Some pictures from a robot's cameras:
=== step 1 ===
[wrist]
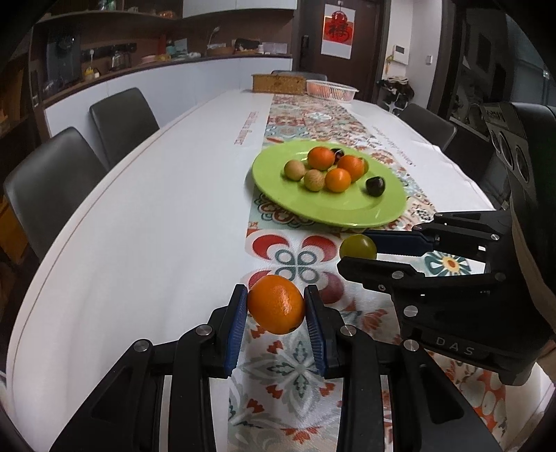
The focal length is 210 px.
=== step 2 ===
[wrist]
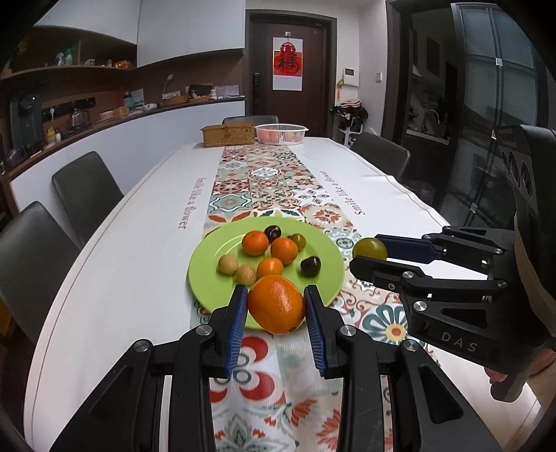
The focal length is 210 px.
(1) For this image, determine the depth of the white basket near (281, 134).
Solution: 0.920 metres.
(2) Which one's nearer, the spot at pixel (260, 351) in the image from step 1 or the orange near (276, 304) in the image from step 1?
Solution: The orange near (276, 304) in the image from step 1.
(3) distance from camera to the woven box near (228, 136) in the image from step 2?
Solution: 0.946 metres.
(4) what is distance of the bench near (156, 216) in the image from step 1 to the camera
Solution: 0.236 metres.
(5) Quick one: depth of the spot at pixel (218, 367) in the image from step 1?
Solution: 0.063 metres.
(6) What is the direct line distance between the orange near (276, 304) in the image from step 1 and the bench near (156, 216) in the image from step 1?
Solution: 0.207 metres.
